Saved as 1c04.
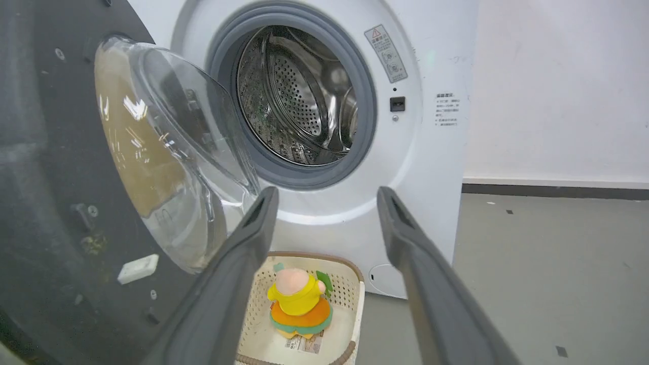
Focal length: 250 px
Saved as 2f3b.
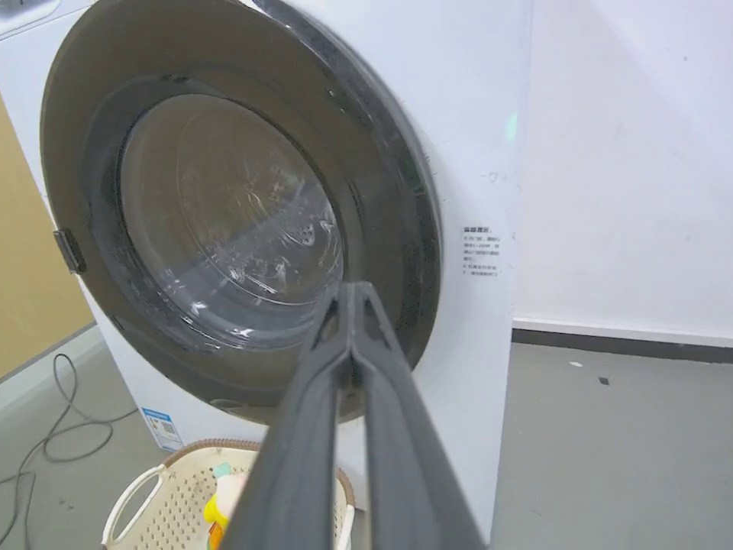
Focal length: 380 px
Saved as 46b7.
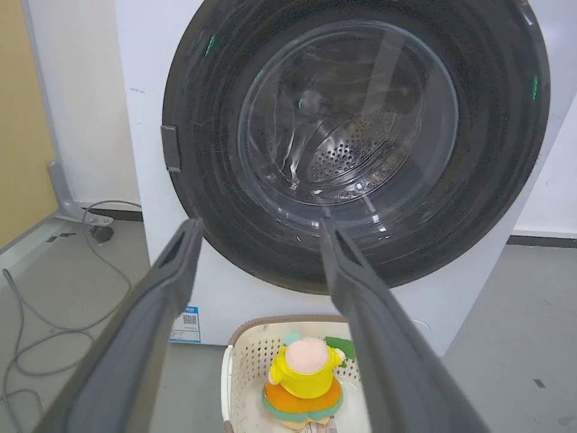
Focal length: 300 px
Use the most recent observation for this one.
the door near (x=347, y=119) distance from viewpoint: 46 centimeters.
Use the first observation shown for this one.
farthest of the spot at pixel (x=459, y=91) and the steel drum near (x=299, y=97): The steel drum near (x=299, y=97).
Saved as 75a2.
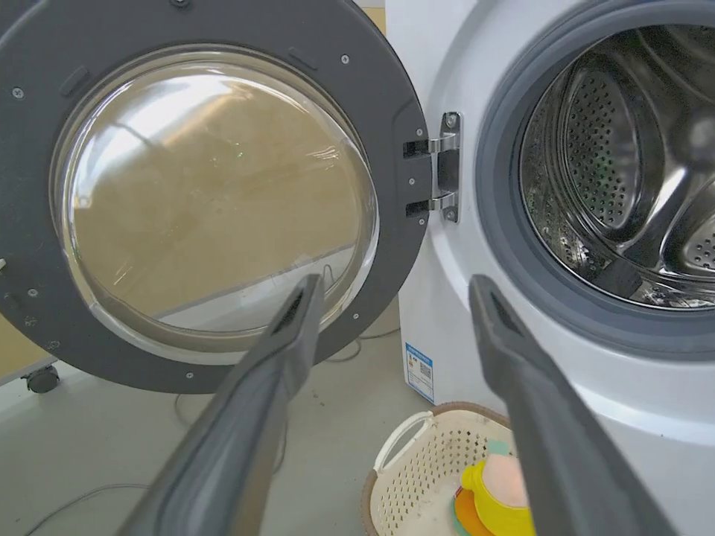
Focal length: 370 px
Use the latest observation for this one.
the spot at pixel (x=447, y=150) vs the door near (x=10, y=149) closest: The door near (x=10, y=149).
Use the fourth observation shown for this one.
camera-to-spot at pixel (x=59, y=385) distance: 91 centimeters.
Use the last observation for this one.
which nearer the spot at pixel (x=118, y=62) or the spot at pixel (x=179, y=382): The spot at pixel (x=118, y=62).
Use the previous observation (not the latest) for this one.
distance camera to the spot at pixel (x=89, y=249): 93 centimeters.
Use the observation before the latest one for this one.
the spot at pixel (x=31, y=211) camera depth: 86 centimeters.
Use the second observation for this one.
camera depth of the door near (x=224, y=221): 46 centimeters.
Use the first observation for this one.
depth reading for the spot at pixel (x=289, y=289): 54 centimeters.
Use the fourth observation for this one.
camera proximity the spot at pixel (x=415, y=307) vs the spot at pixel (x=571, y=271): The spot at pixel (x=571, y=271).
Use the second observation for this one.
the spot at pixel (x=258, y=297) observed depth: 50 centimeters.
